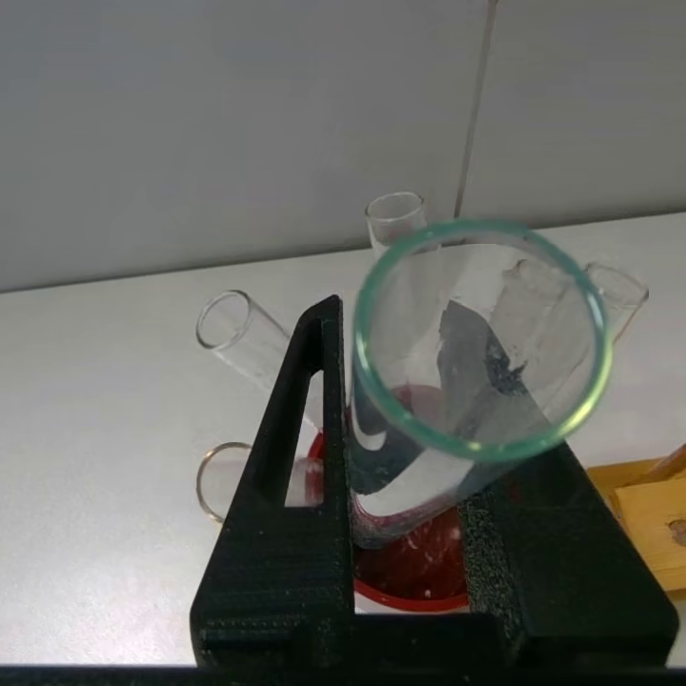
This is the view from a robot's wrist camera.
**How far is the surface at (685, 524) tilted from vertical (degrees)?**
Approximately 85°

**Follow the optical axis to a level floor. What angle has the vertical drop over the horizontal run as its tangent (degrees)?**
Approximately 60°

